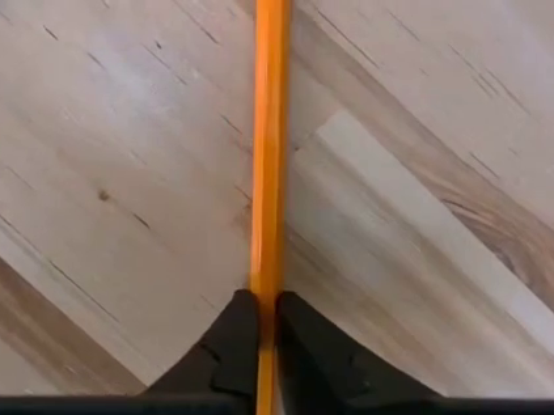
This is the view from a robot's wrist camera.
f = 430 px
1. What is the orange pencil at <269, 156>'s position relative to the fingertips, in the tool frame?
A: left 0.2 centimetres; up 3.9 centimetres; forward 0.9 centimetres B: left 0.2 centimetres; down 3.9 centimetres; forward 0.9 centimetres
A
